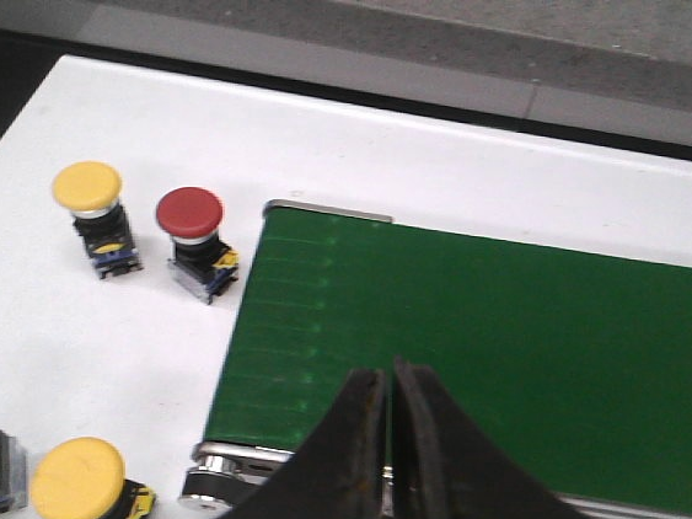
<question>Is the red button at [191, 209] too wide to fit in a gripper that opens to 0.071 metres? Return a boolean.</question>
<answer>false</answer>
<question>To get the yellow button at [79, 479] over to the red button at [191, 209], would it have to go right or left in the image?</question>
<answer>right</answer>
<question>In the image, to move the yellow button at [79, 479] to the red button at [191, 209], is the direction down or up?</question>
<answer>up</answer>
